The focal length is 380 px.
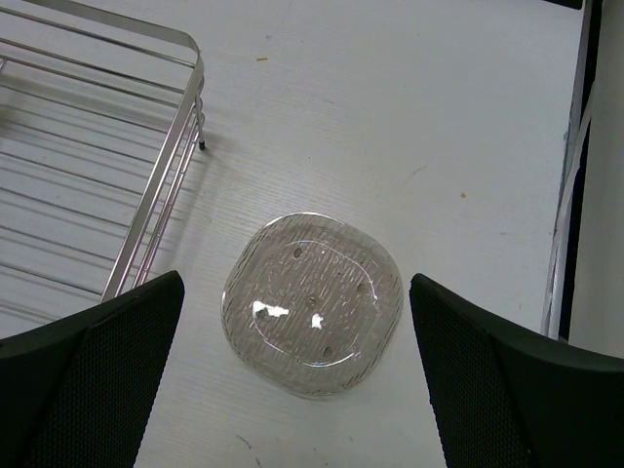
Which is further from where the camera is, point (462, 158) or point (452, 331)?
point (462, 158)

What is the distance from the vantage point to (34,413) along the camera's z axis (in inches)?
2.75

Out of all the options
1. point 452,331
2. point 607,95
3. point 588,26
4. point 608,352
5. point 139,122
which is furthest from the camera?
point 588,26

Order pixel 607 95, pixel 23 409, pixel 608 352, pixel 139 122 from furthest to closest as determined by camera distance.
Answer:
pixel 607 95
pixel 139 122
pixel 608 352
pixel 23 409

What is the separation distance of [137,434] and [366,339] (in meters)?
0.25

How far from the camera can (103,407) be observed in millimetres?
93

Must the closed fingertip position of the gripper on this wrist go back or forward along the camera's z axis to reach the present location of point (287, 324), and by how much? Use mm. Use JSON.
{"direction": "forward", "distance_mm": 187}

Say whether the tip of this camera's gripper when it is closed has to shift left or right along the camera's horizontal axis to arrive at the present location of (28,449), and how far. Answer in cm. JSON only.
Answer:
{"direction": "left", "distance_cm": 4.7}

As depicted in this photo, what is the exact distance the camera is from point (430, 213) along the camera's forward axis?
0.36 m

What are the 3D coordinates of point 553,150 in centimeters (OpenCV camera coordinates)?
(24.6, -9.1, 38.5)

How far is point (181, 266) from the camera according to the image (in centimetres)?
34.4

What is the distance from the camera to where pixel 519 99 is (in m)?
0.40

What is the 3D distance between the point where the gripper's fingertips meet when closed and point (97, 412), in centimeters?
7.8

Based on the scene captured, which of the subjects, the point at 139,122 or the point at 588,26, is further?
the point at 588,26

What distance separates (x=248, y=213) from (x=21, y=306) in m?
0.21

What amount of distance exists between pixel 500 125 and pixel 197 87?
0.983 feet

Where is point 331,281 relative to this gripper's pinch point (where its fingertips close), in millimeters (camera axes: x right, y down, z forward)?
(23, 21, 196)

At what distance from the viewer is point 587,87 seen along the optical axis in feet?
1.34

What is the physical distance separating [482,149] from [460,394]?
33.7 cm

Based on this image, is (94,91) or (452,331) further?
(94,91)

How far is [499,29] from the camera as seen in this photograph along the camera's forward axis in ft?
1.35

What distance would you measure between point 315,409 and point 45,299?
0.26m

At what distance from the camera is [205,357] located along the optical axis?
328 mm

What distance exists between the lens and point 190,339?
1.085 ft

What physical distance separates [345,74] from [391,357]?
28.2 centimetres

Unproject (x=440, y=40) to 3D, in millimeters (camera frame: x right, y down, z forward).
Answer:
(137, -214, 406)

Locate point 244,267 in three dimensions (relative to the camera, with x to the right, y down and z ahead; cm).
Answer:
(-6.1, 2.5, 34.1)
